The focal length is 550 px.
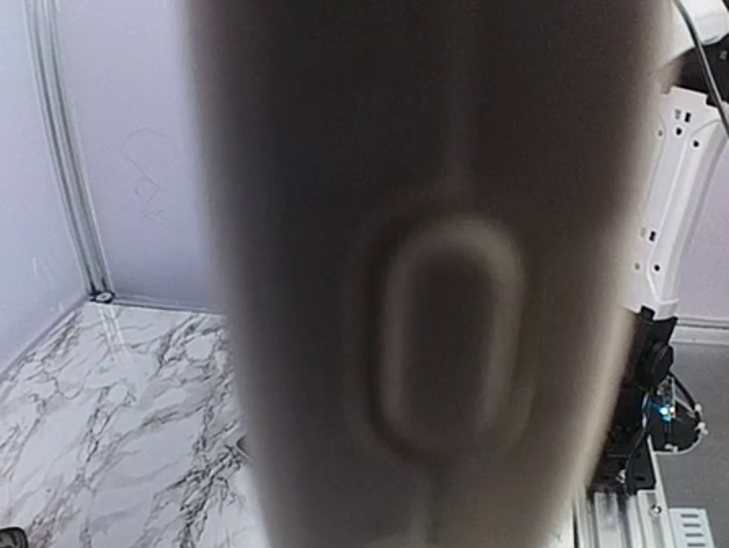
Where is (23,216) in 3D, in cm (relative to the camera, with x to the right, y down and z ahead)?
(-50.1, -8.9, 70.2)

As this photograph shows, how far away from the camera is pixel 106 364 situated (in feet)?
2.13

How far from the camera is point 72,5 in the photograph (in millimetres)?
666

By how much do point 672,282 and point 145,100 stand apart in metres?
0.69

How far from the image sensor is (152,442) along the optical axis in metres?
0.53

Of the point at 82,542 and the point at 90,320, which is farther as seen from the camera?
the point at 90,320

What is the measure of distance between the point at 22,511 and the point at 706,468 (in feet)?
2.23

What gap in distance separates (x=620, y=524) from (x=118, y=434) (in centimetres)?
50.8

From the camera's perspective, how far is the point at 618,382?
18.46 inches

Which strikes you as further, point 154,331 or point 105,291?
point 105,291

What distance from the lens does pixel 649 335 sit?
43.2 centimetres

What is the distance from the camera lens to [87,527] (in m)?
0.43

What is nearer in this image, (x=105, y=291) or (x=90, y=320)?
(x=90, y=320)

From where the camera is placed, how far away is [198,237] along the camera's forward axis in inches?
31.13

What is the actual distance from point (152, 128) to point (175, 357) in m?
0.33

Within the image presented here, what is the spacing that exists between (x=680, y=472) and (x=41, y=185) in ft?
2.98

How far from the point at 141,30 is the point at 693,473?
0.85 metres

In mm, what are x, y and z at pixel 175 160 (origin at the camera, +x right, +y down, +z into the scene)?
(-270, -163, 745)

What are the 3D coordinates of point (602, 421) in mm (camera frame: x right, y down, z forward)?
(231, 142, 488)

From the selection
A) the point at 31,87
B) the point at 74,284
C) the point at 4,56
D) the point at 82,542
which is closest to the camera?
the point at 82,542

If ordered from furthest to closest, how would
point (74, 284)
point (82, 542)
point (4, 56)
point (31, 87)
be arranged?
point (74, 284)
point (31, 87)
point (4, 56)
point (82, 542)

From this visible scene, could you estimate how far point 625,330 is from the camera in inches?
17.71

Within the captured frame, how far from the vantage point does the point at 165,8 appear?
0.65 m
